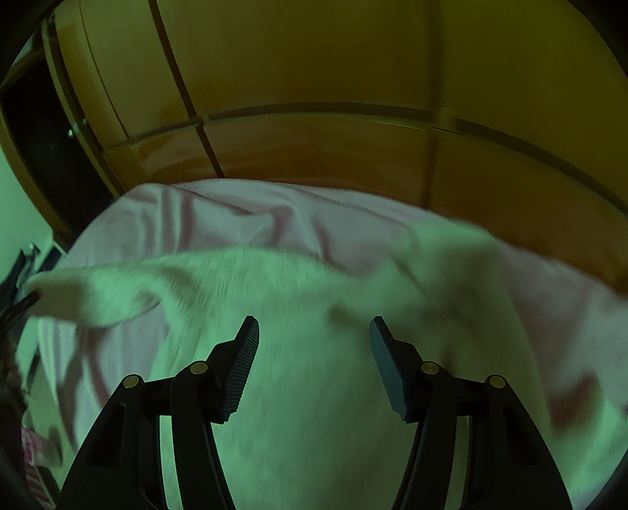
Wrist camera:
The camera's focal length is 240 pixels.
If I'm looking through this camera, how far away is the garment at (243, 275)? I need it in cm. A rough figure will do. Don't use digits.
twenty-seven centimetres
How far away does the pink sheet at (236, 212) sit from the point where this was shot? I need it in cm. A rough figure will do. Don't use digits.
thirty-six centimetres
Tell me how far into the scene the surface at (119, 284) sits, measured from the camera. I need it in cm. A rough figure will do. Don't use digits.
thirty-four centimetres
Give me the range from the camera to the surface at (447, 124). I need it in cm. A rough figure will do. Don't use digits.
nineteen centimetres
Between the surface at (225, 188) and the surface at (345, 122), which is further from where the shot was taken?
the surface at (225, 188)
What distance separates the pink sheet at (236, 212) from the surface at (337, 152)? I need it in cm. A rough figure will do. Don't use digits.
eighteen centimetres
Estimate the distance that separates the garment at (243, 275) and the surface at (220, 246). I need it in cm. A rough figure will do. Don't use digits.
nine centimetres
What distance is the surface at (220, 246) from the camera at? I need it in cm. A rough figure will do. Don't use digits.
thirty-four centimetres
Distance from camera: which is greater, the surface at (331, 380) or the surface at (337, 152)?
the surface at (337, 152)
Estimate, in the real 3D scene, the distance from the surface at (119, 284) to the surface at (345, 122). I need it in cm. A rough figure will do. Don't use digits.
forty-five centimetres
